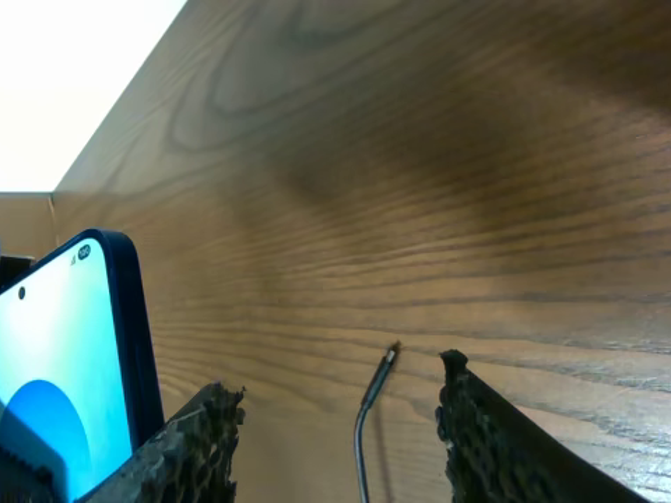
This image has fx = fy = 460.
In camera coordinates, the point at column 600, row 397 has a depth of 18 centimeters.
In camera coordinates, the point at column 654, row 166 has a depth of 16 centimeters.
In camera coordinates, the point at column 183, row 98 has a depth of 41 centimeters.
